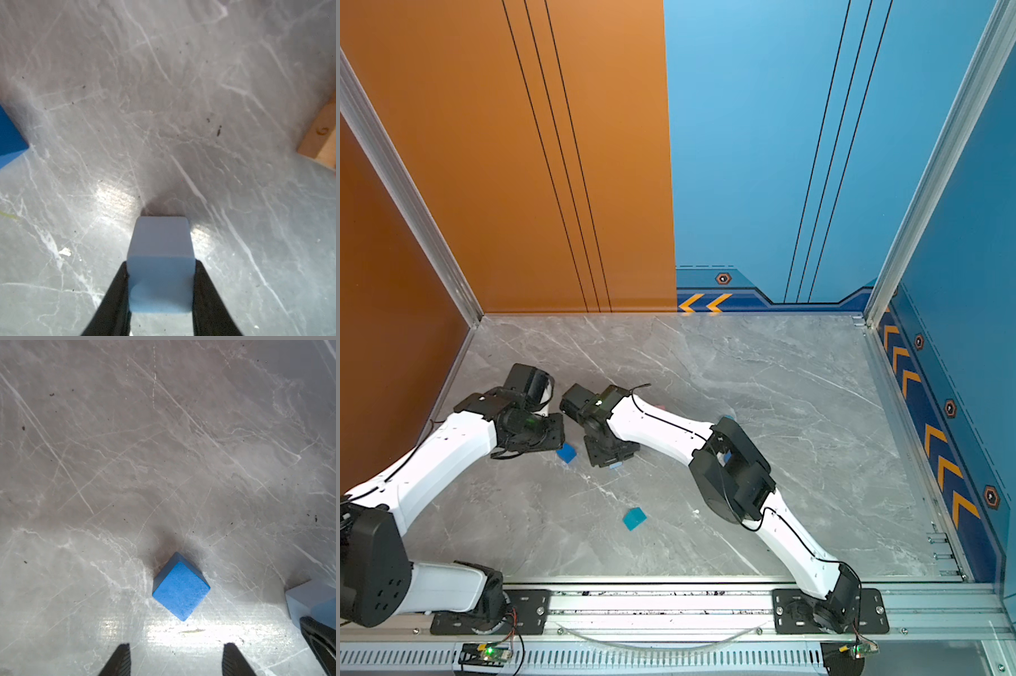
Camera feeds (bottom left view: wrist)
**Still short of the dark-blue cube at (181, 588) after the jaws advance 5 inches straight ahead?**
no

